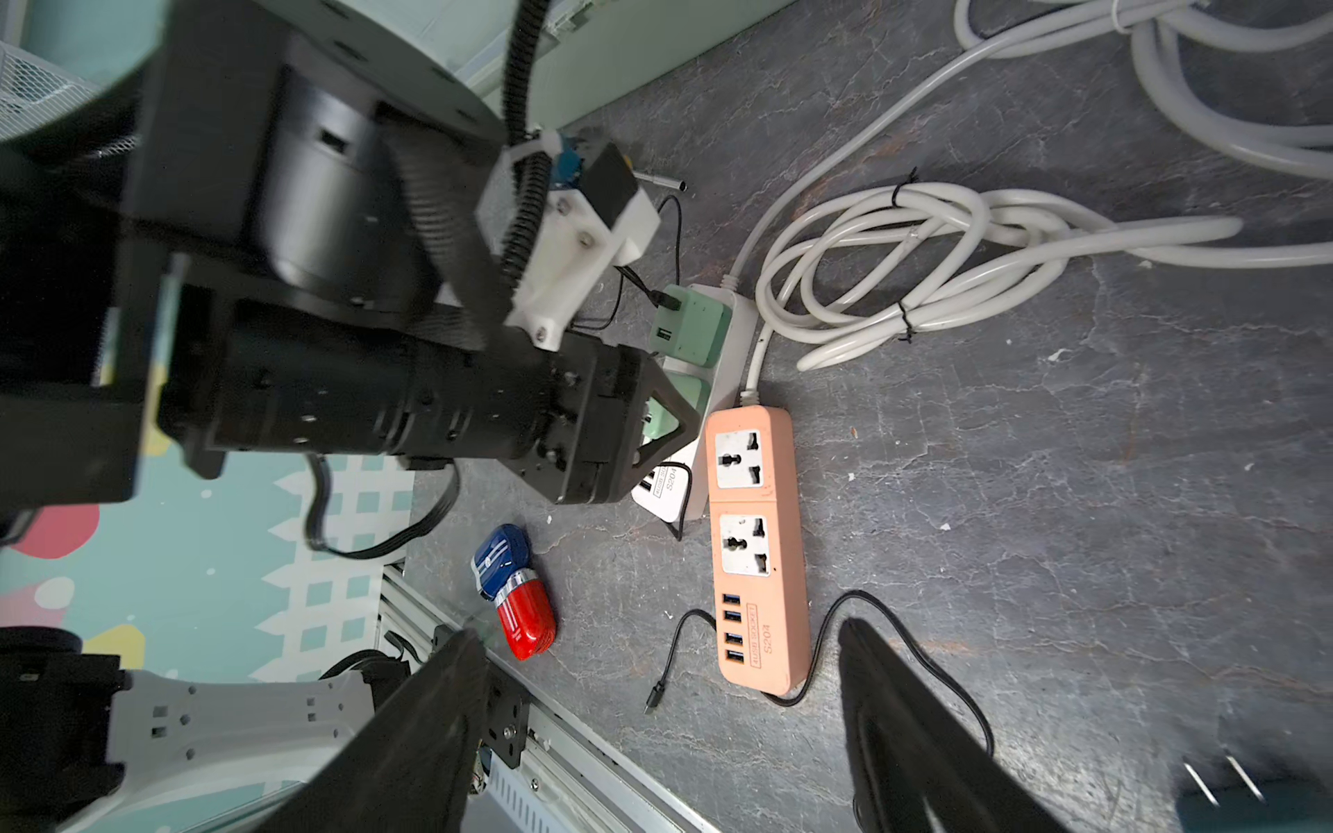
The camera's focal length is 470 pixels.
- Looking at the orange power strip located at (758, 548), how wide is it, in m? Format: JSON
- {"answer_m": 0.056}
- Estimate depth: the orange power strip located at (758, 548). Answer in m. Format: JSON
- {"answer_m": 0.285}
